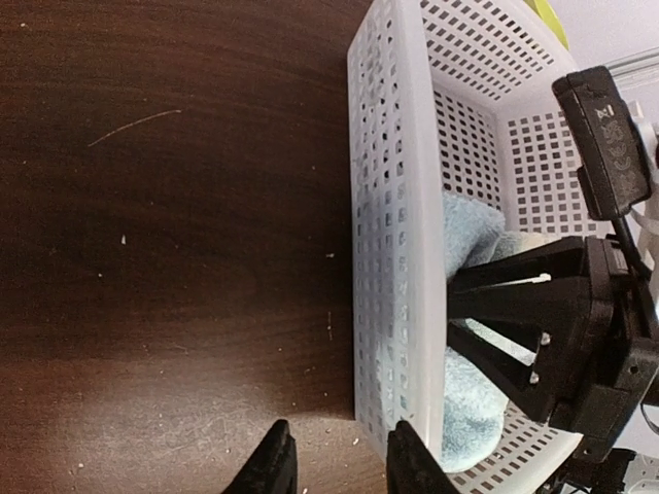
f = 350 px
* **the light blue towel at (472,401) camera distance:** 7.1 inches
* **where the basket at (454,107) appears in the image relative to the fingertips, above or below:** above
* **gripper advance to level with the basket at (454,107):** 9.8 inches
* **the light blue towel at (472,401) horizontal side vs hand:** right
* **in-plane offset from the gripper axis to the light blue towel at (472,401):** right by 3.0 inches, then down by 2.5 inches
